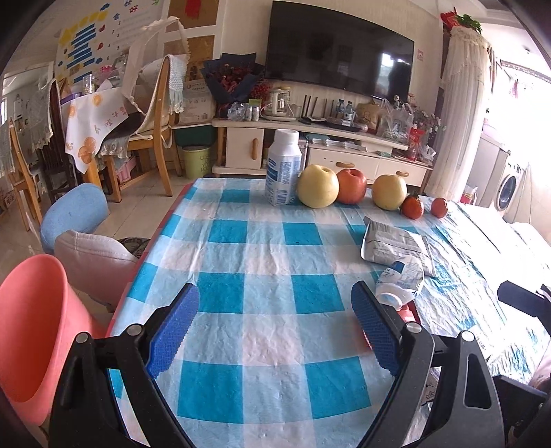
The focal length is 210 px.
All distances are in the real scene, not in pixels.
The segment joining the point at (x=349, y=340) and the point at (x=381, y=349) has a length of 14 cm.
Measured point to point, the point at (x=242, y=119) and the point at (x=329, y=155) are 63 cm apart.
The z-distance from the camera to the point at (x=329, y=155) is 139 cm.
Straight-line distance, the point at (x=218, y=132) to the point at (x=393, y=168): 135 cm.
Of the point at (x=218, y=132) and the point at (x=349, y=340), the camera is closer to the point at (x=349, y=340).
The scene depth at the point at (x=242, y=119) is 122 cm.
